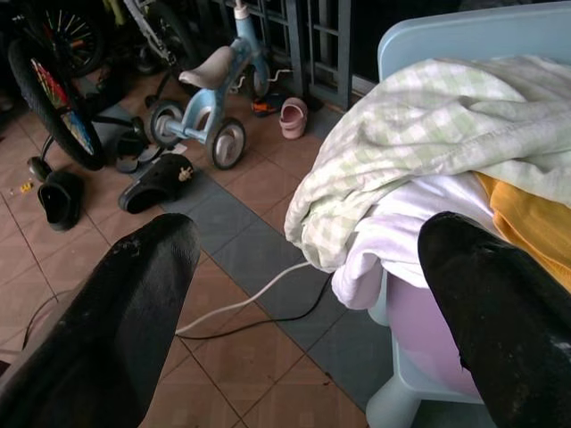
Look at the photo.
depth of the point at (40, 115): 39.6 inches
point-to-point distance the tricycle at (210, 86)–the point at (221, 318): 27.8 inches
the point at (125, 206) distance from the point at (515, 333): 45.6 inches
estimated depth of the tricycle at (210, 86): 44.7 inches
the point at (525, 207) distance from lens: 9.7 inches
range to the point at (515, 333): 2.5 inches
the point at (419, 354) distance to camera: 19.2 inches
